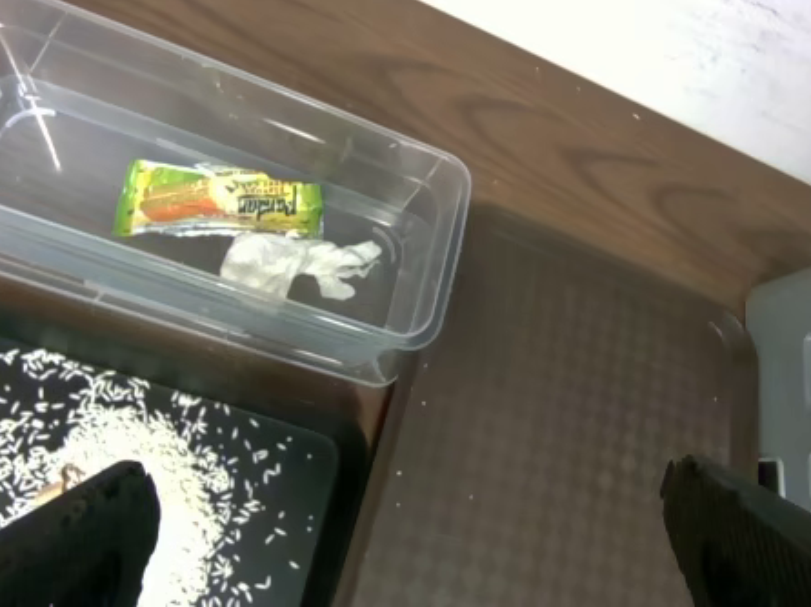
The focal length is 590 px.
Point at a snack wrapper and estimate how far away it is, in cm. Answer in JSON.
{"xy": [186, 200], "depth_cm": 40.2}
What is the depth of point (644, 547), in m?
0.427
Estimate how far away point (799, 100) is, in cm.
54.9
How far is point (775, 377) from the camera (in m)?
0.485
